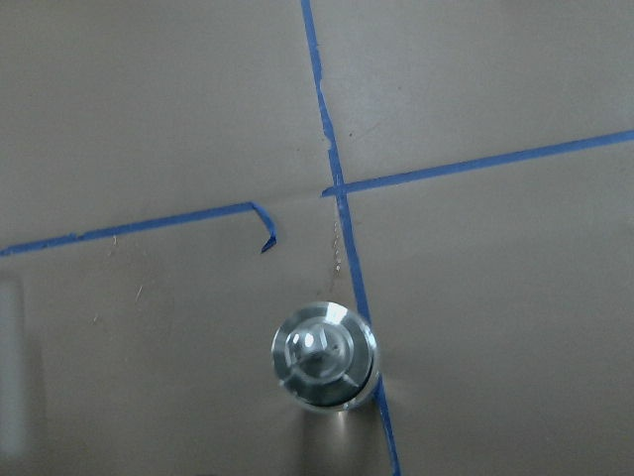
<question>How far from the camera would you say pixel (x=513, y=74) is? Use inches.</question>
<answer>Approx. 18.5 in</answer>
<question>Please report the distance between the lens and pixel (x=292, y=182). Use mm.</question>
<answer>Approx. 452 mm</answer>
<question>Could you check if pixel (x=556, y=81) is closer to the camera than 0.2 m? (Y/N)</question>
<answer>N</answer>
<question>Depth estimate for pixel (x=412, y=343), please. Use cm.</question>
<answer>Approx. 39.2 cm</answer>
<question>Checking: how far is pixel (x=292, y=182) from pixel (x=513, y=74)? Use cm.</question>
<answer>Approx. 25.3 cm</answer>
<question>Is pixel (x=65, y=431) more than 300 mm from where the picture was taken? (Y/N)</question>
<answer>Y</answer>
